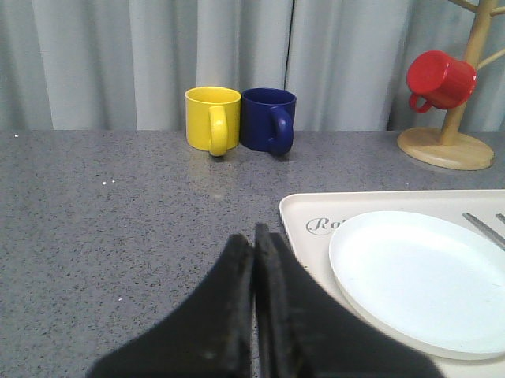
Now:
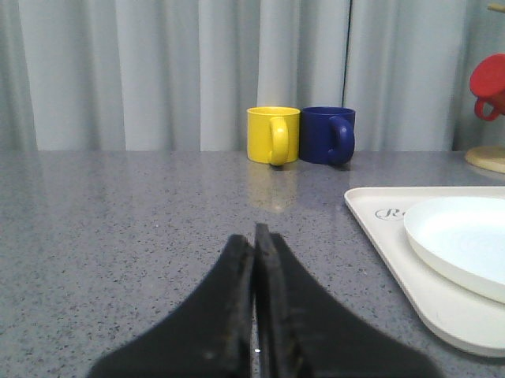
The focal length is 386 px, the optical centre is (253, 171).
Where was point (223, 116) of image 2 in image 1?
[160, 94]
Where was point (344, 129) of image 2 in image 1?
[283, 122]
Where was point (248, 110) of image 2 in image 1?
[187, 94]
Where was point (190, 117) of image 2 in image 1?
[124, 94]
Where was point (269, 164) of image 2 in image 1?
[208, 153]
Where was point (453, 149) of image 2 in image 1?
[387, 128]
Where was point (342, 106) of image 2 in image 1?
[284, 88]
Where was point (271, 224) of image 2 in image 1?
[206, 244]
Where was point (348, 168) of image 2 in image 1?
[287, 158]
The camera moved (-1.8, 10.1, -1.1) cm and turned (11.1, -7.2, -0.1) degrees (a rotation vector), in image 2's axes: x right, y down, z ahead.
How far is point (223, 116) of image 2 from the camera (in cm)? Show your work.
Same point in image 1: (160, 94)
Lens distortion: small
Corrected for the turn = (160, 94) rotated by (-11.1, 7.2, 0.1) degrees = (212, 171)
Parallax in y = 171 - 116 = 55 px
Pixels from centre = 171 - 171 = 0 px
Depth = (focal length * move down - pixels from centre * move ahead) / parallax = (386 * 10.1 - 0 * (-1.1)) / 55 = (3898.6 - 0) / 55 = 3898.6 / 55 = 70.9 cm
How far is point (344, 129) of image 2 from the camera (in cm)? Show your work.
Same point in image 1: (283, 122)
Lens distortion: small
Corrected for the turn = (283, 122) rotated by (-11.1, 7.2, 0.1) degrees = (332, 197)
Parallax in y = 197 - 129 = 68 px
Pixels from centre = 197 - 171 = 26 px
Depth = (focal length * move down - pixels from centre * move ahead) / parallax = (386 * 10.1 - 26 * (-1.1)) / 68 = (3898.6 - (-28.6)) / 68 = 3927.2 / 68 = 57.8 cm
